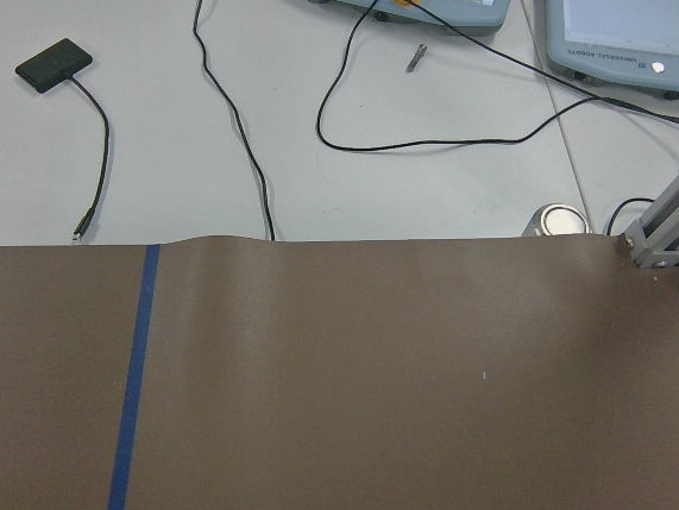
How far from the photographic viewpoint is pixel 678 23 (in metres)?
0.681

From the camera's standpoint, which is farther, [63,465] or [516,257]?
[516,257]

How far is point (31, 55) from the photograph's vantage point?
2.186 ft

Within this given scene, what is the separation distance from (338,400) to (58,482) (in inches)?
7.02

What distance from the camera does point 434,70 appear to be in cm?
67.4

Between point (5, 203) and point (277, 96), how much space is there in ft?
1.012

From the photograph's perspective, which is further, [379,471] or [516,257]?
[516,257]

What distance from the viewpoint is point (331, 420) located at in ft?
1.193

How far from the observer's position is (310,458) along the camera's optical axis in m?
0.352

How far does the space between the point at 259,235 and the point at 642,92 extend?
1.623 ft

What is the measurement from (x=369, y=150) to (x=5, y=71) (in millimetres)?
437

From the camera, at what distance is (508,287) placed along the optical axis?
1.357 ft

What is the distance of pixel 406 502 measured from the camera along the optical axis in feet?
1.119

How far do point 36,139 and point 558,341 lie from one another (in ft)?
1.842

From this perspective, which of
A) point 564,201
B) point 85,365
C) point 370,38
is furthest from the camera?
point 370,38

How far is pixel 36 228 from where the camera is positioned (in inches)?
21.68

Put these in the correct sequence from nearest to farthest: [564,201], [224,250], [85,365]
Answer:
1. [85,365]
2. [224,250]
3. [564,201]

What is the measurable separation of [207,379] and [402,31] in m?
0.525

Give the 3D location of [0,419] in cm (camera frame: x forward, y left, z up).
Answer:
(35.9, 21.8, -10.6)

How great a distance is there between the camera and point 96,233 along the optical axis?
0.550m

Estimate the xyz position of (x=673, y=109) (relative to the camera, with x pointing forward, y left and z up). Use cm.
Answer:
(65.0, -40.0, 17.4)

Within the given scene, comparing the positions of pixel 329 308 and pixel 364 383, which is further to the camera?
pixel 329 308

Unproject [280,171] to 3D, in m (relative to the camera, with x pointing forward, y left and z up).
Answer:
(0.594, 0.064, 0.090)
